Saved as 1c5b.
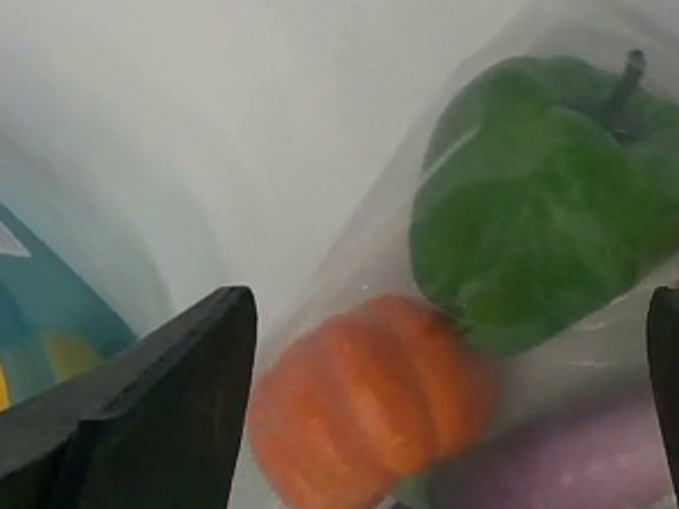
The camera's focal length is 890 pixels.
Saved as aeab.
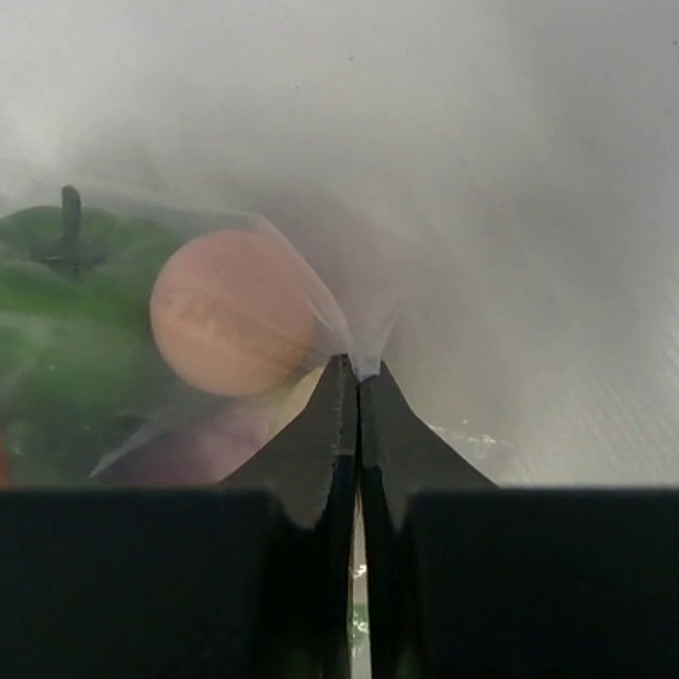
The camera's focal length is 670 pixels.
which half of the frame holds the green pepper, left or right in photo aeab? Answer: left
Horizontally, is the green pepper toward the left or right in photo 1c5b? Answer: right
